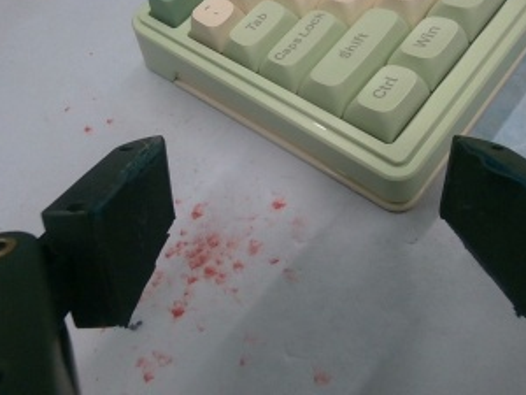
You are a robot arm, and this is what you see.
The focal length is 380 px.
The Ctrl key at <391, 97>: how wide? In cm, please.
approx. 2.3 centimetres
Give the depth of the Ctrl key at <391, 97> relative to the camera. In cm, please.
approx. 11.3 centimetres
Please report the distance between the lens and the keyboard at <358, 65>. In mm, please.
approx. 120 millimetres
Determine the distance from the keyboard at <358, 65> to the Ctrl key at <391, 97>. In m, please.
approx. 0.016 metres
